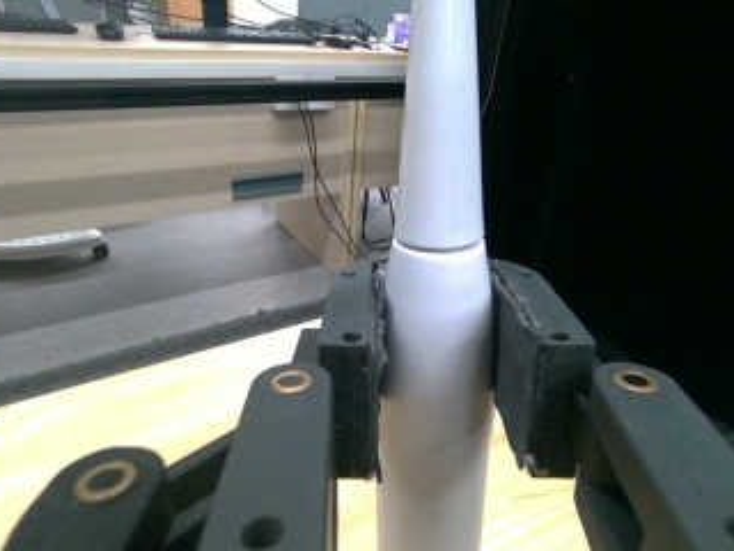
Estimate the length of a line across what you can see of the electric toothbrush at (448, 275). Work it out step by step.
Actual span ≈ 1.9 cm
Edge pixels: (388, 274), (489, 277)
Span in pixels = √((489 - 388)² + (277 - 274)²) = 101 px
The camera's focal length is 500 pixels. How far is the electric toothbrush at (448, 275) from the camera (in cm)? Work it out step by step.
Distance = focal length × actual span / span in pixels = 500 × 1.9 / 101 = 9.4 cm
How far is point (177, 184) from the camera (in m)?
1.31
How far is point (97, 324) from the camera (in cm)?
142.2
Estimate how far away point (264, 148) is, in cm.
139.5
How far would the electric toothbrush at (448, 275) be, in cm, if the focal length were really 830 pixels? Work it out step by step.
Distance = focal length × actual span / span in pixels = 830 × 1.9 / 101 = 15.6 cm
